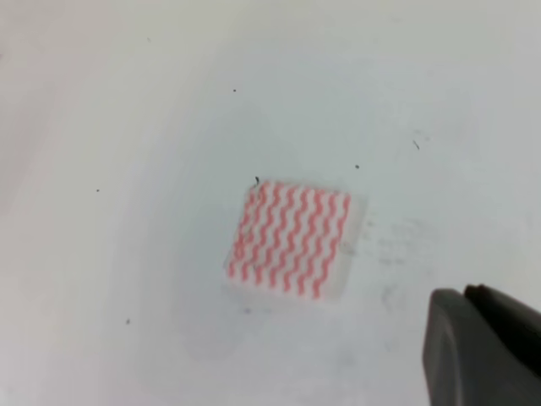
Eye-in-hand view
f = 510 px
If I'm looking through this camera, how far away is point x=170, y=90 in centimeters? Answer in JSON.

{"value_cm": 57.2}

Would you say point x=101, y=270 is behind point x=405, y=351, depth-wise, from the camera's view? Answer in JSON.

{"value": true}

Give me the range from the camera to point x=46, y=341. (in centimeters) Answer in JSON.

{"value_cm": 49.8}

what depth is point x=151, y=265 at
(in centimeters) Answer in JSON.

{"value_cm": 50.2}

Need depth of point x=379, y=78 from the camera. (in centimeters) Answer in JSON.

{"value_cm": 52.0}

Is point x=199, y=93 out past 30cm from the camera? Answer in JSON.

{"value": true}

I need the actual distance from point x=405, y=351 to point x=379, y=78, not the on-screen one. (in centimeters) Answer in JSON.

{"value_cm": 26.8}

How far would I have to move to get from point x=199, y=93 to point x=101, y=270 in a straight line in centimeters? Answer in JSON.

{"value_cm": 21.4}

